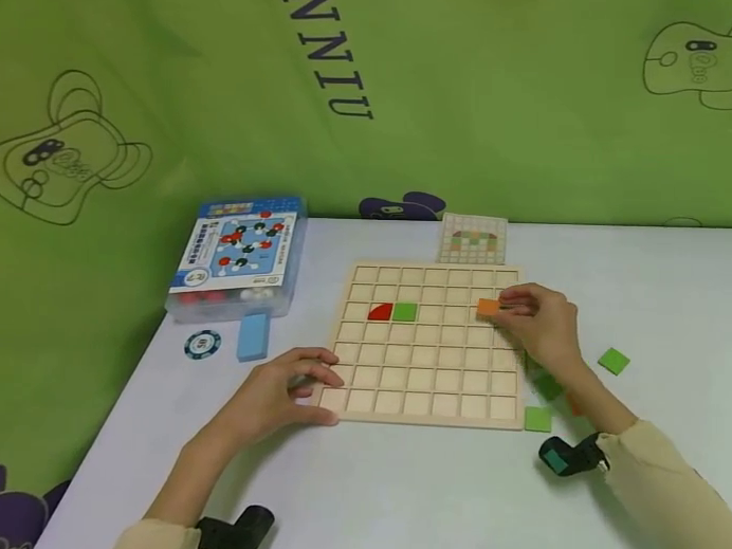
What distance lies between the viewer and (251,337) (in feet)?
1.994

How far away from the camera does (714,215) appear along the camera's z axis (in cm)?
55.6

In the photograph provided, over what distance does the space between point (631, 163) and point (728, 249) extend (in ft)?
0.623

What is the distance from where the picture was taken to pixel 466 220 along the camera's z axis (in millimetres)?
665

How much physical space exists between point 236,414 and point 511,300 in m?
0.297

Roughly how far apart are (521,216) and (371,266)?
0.213 m

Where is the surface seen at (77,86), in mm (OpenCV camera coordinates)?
(-256, -192, 511)

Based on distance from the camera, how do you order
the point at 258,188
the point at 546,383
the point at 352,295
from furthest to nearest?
the point at 258,188
the point at 352,295
the point at 546,383

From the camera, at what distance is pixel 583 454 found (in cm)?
39.4

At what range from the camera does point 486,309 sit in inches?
21.56

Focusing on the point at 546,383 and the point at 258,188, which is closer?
the point at 546,383

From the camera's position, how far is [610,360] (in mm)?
496

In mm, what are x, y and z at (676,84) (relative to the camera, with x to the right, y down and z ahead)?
(296, -204, 420)

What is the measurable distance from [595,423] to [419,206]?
0.393 m

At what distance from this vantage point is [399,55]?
46.4cm

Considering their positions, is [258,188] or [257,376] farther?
[258,188]

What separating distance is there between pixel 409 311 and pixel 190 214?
324 mm

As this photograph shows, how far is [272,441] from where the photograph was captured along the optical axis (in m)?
0.522

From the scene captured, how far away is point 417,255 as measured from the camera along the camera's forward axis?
0.641m

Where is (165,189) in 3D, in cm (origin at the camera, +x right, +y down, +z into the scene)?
(-23.6, -11.6, 66.3)

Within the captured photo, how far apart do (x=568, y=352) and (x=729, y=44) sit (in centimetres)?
33.1

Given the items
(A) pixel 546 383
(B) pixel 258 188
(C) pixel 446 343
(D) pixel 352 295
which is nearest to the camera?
(A) pixel 546 383

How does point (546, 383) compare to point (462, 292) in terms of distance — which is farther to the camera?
point (462, 292)
